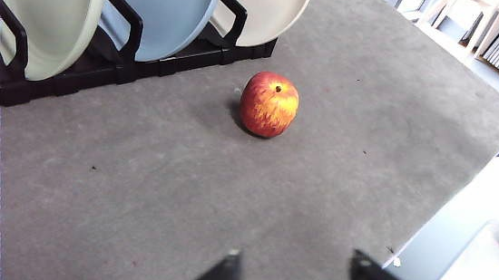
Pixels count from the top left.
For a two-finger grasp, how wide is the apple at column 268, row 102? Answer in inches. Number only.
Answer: 2.7
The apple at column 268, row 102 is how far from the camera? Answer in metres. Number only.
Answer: 0.478
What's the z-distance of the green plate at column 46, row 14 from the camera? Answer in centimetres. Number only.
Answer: 41.7
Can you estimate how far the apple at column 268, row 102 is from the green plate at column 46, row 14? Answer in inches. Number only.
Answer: 9.5
